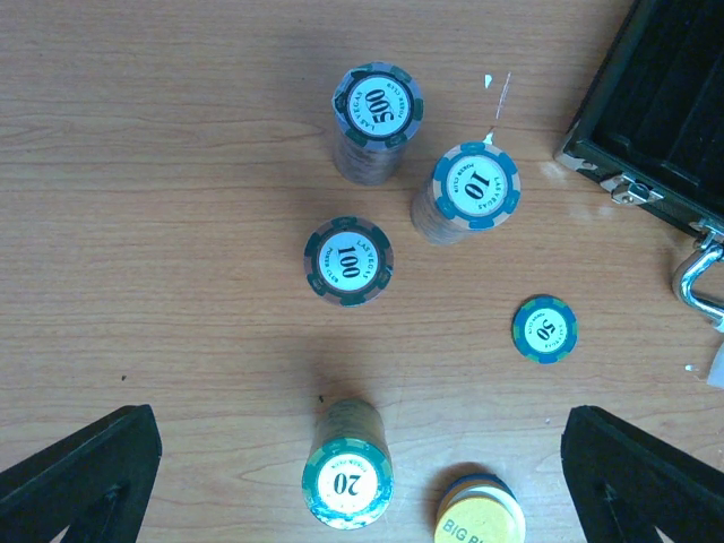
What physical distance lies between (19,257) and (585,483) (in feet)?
0.969

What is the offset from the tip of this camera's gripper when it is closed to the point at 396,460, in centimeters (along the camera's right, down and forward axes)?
(2.2, 7.5, 16.4)

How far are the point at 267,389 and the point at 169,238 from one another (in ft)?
0.344

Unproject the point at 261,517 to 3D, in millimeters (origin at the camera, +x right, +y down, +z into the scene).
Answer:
(-55, 141, 254)

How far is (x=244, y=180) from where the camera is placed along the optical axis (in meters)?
0.259

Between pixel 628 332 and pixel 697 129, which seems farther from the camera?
pixel 628 332

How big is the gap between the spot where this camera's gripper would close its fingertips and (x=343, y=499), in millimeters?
113

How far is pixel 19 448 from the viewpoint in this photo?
0.249m

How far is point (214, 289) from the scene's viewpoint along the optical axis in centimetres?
25.7

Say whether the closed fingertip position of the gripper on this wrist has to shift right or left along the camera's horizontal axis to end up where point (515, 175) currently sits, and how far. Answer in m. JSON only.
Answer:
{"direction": "right", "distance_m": 0.069}

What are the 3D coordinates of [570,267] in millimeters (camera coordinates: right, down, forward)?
(129, -4, 267)

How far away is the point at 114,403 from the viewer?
25.2 centimetres

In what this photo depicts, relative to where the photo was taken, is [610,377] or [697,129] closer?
[697,129]

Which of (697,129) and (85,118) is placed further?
(85,118)

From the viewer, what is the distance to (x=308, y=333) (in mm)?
259

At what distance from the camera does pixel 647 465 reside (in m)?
0.068

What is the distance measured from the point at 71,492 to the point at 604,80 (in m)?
0.282

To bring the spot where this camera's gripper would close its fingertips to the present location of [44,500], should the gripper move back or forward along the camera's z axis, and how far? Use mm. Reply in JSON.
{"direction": "back", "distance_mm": 32}

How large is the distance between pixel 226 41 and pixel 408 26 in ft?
0.360

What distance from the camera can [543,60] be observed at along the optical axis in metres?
0.270

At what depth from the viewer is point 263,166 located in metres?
0.260

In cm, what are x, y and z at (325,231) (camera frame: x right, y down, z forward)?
(-1.4, -1.9, 19.3)

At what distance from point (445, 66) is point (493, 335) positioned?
16.5 centimetres

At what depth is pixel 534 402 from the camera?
0.865 feet

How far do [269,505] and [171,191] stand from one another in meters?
0.191
